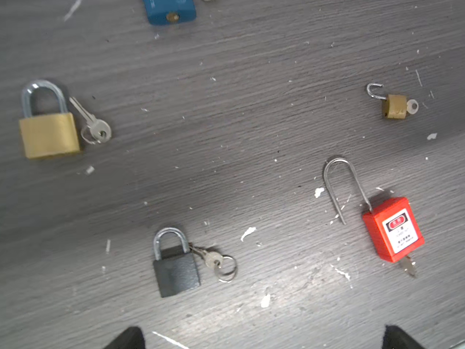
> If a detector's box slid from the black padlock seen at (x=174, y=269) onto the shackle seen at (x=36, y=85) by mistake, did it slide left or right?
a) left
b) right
a
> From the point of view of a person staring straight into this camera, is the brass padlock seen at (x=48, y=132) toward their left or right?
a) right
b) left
a
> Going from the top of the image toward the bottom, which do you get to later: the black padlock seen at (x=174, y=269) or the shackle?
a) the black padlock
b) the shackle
a
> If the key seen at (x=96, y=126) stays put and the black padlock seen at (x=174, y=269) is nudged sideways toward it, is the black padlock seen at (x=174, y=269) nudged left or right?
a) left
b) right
a
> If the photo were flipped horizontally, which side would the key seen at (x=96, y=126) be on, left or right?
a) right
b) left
a
